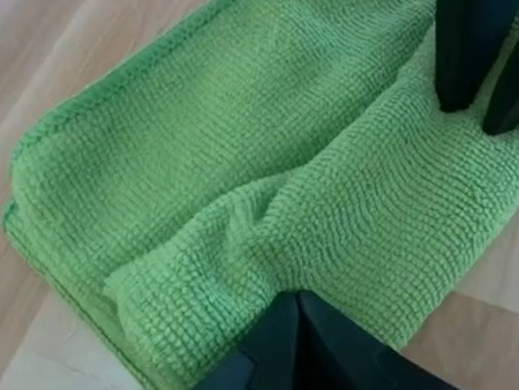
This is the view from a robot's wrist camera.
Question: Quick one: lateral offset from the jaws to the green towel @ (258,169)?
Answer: Left 0.8 centimetres.

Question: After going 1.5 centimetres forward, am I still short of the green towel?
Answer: Yes.

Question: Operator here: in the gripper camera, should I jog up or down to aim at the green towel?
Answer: Up.

